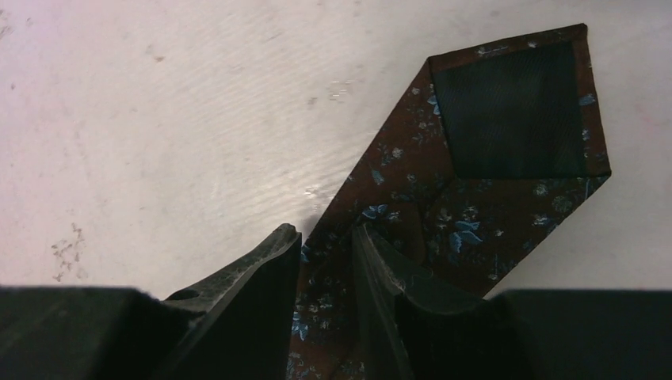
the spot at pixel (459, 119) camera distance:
14 cm
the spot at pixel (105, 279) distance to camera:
19 cm
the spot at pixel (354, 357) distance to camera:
15 cm
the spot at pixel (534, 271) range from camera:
14 cm
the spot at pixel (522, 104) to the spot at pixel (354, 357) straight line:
12 cm
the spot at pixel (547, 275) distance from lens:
14 cm
